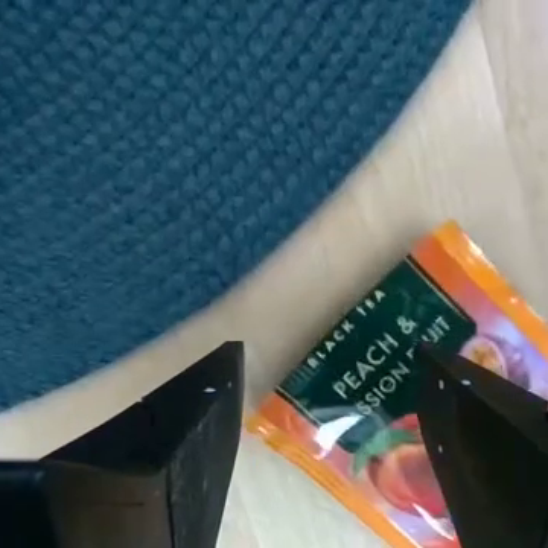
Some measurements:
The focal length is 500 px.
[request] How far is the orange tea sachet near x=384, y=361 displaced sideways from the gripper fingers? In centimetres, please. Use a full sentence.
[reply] Laterally, the orange tea sachet near x=384, y=361 lies away from the gripper tips by 1.2 centimeters to the right.
